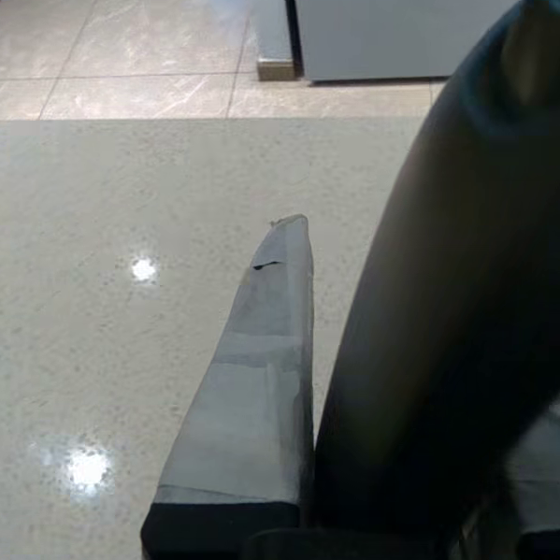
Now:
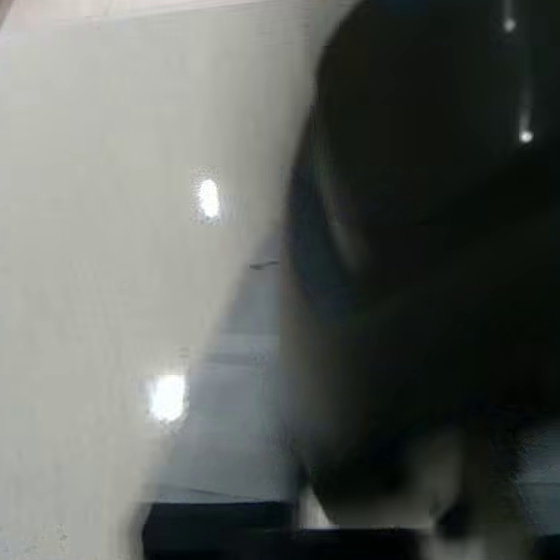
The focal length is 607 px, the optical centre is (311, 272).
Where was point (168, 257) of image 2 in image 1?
[158, 337]
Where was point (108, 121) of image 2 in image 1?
[110, 222]
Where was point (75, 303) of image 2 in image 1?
[77, 369]
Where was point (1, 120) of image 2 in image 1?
[14, 210]
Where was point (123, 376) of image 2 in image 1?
[117, 430]
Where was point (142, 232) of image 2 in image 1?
[136, 315]
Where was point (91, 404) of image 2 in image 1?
[88, 451]
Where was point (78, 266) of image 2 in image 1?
[80, 339]
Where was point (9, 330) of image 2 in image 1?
[17, 388]
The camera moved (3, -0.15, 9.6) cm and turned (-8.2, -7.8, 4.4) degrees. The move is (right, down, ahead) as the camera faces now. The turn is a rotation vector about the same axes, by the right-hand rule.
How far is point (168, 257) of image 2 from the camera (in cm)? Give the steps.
Match in image 1: (158, 337)
Lens distortion: small
Corrected for the turn = (158, 337) rotated by (8.2, 7.8, -4.4) degrees = (246, 257)
Parallax in x = 246 − 168 = 78 px
Pixels from centre = 246 − 311 = -65 px
Depth = (focal length × move right − pixels from centre × move ahead) ÷ parallax = (607 × 3 − (-65) × 9.6) ÷ 78 = (1821 − (-624)) ÷ 78 = 2445 ÷ 78 = 31.3 cm
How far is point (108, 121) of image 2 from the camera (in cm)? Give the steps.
Match in image 1: (110, 222)
Lens distortion: small
Corrected for the turn = (110, 222) rotated by (8.2, 7.8, -4.4) degrees = (189, 149)
Parallax in x = 189 − 108 = 81 px
Pixels from centre = 189 − 311 = -122 px
Depth = (focal length × move right − pixels from centre × move ahead) ÷ parallax = (607 × 3 − (-122) × 9.6) ÷ 81 = (1821 − (-1171.2)) ÷ 81 = 2992.2 ÷ 81 = 36.9 cm
